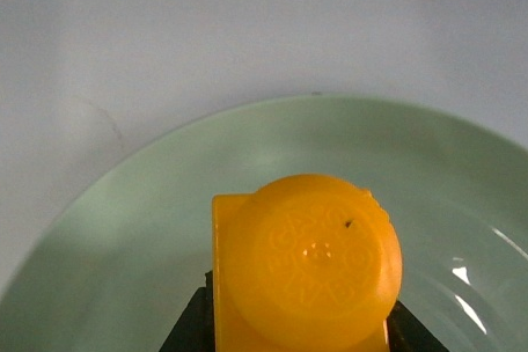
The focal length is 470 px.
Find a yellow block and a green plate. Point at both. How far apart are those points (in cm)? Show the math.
Yellow block: at (308, 257), depth ≈ 7.1 cm
Green plate: at (504, 240), depth ≈ 13.7 cm
Difference in the image plane ≈ 6.6 cm
Depth difference = 13.7 - 7.1 = 6.6 cm
Total distance = √(difference in the image plane² + depth difference²) = √(6.6² + 6.6²) = 9.3 cm
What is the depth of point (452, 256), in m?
0.138
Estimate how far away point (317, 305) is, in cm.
7.0
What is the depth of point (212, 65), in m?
0.164
